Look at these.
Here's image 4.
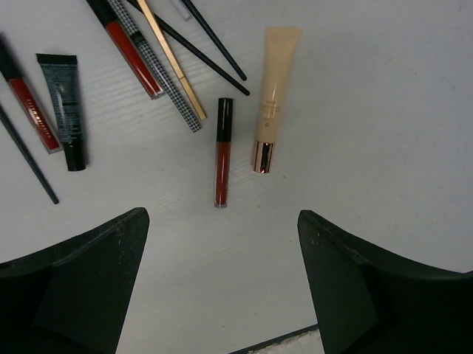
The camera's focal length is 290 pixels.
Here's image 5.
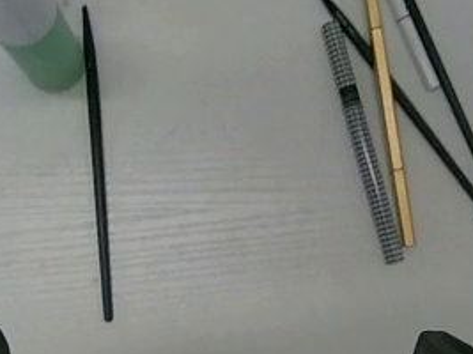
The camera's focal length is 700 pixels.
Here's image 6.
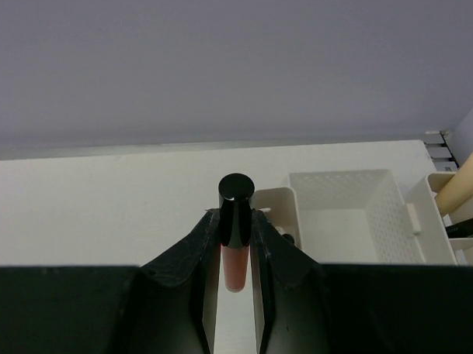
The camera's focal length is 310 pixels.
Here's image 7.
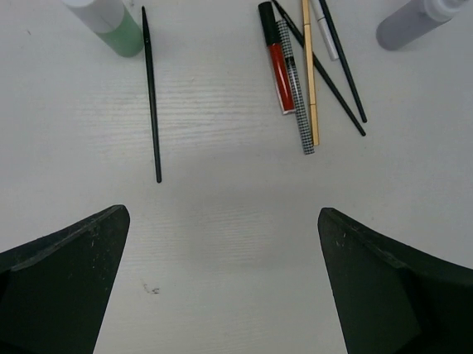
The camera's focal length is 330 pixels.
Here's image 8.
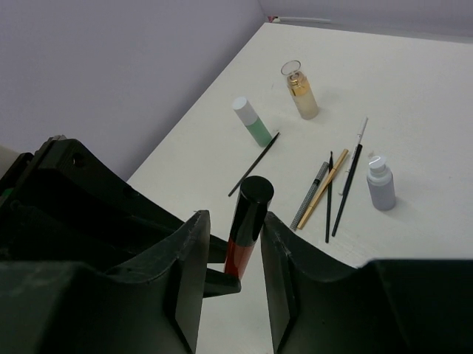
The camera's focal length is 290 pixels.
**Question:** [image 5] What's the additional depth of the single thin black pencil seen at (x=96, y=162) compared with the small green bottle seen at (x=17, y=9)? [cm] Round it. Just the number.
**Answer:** 9

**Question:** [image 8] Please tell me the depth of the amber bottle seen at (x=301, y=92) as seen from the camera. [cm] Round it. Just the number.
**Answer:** 51

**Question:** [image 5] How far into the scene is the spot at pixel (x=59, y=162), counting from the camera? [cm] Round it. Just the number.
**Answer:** 35

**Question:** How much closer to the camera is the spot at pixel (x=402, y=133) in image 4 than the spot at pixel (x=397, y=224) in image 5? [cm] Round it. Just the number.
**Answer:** 8

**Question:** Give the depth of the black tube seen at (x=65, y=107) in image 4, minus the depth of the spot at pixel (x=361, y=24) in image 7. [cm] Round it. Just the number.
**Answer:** -7

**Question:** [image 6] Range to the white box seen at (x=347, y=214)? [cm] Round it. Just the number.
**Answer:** 42

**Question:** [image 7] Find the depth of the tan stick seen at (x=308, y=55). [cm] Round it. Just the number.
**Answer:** 30

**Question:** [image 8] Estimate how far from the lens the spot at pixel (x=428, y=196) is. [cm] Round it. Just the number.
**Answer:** 40

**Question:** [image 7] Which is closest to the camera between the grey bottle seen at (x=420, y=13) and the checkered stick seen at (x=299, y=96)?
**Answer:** grey bottle

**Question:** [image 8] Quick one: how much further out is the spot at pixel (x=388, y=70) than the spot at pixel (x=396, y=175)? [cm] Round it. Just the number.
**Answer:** 10

